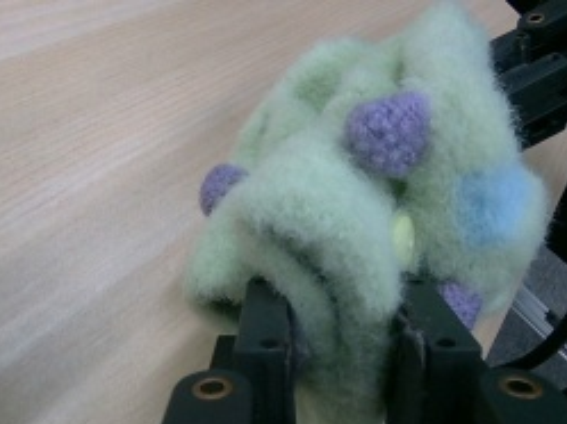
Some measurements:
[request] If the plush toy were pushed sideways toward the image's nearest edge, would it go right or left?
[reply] right
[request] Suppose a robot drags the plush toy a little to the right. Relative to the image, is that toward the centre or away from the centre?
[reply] away from the centre
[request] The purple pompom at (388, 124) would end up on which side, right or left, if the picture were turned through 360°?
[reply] right
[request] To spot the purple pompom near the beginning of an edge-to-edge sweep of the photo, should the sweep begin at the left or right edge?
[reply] right
